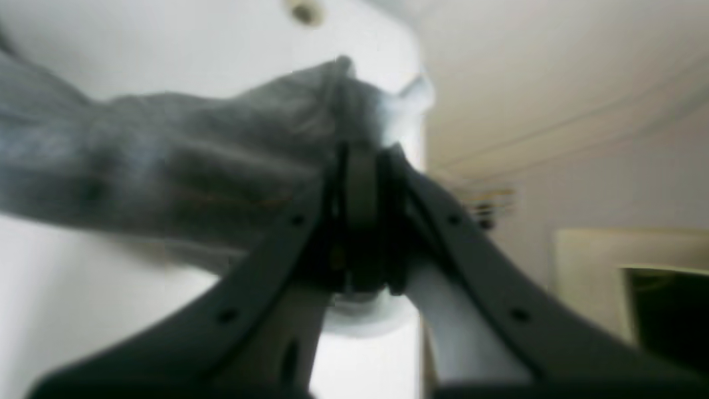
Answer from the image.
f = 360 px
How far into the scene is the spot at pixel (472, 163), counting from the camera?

1.181 metres

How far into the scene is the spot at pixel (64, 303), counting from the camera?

0.334 metres

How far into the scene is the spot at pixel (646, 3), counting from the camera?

0.539 metres

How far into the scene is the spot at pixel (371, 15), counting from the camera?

0.604 metres

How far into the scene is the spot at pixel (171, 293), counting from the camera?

0.379 metres

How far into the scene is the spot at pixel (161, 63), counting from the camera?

0.409 metres

